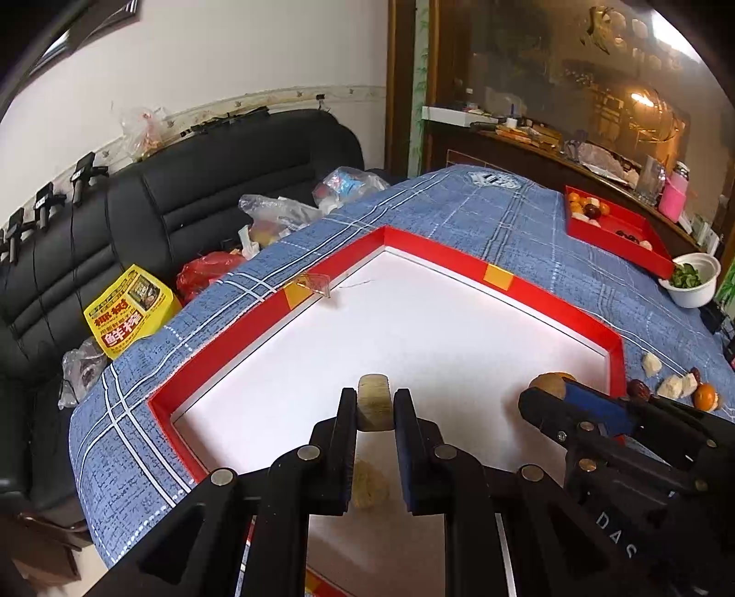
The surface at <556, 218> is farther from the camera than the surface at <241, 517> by 35.2 centimetres.
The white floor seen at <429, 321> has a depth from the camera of 21.9 centimetres.
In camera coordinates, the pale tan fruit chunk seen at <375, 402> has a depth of 11.2 centimetres.
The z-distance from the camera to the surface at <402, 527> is 11.6 centimetres.
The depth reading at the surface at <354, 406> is 10.7 centimetres.
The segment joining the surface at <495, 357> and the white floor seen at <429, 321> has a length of 5.9 centimetres.
